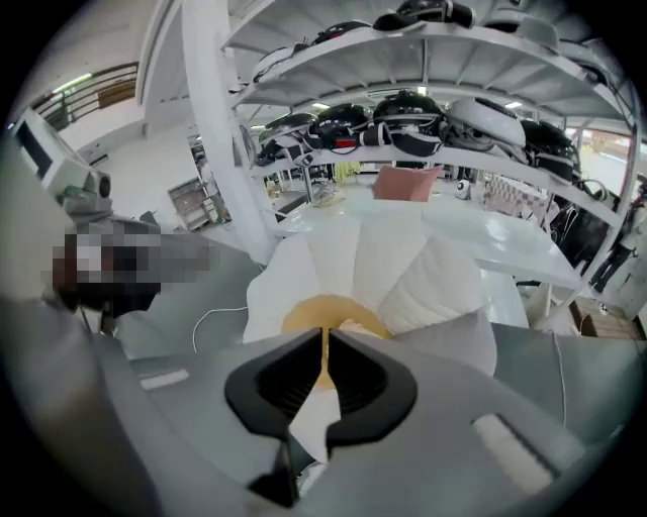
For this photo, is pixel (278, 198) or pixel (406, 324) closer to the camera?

pixel (406, 324)

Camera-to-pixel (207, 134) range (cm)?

62.9

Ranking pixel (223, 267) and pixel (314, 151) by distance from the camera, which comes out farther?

pixel (223, 267)

